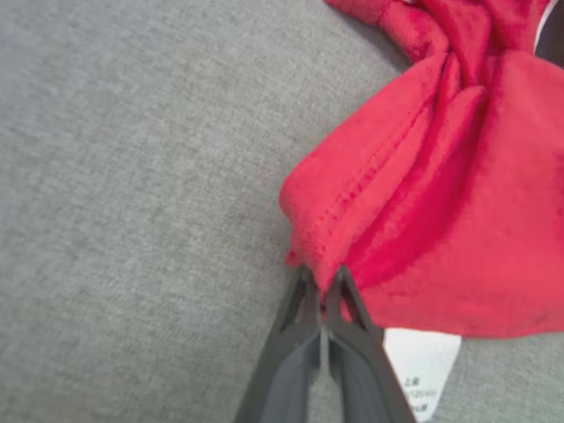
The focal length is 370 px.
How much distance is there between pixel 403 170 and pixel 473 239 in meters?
0.034

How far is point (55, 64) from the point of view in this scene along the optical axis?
0.393 ft

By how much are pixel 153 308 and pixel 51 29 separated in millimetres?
90

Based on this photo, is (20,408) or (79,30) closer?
(20,408)

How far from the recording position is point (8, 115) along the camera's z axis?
111 millimetres

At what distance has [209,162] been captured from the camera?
12.2 cm

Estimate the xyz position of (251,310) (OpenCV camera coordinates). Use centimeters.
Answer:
(-0.9, 2.9, 11.0)

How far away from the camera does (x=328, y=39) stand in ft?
0.519

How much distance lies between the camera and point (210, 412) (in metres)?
0.099

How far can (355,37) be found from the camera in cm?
16.5

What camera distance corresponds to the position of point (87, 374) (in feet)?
0.312

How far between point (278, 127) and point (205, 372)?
0.082 meters

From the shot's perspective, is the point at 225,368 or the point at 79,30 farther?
the point at 79,30

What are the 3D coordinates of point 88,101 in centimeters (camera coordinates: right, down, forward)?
(-5.6, -3.2, 11.8)

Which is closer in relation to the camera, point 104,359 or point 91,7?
point 104,359

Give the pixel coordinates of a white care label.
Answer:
(422,368)

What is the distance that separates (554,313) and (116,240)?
0.156 metres

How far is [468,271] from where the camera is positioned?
0.117m
